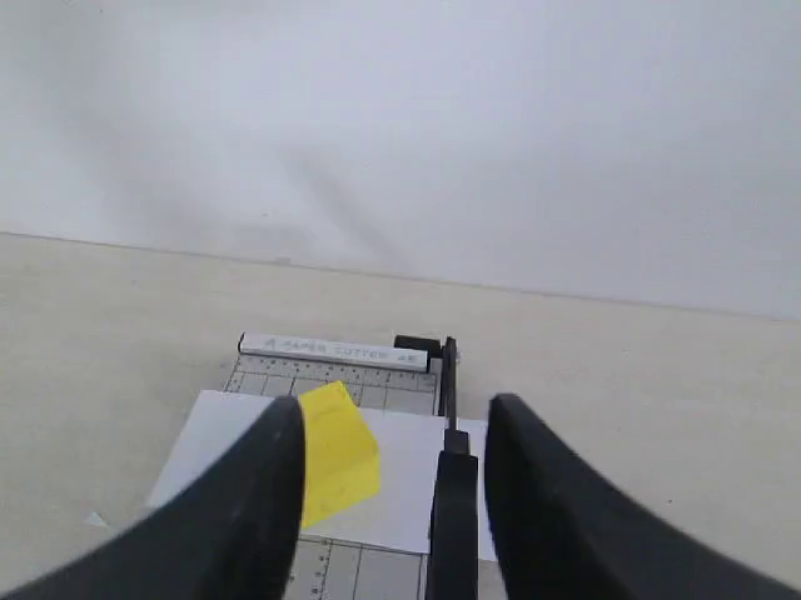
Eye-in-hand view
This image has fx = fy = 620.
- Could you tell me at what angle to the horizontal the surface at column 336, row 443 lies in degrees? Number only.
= 3
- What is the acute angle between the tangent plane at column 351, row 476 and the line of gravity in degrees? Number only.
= 2
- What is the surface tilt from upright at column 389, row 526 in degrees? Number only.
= 89
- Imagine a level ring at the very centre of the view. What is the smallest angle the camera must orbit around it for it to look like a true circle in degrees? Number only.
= 45
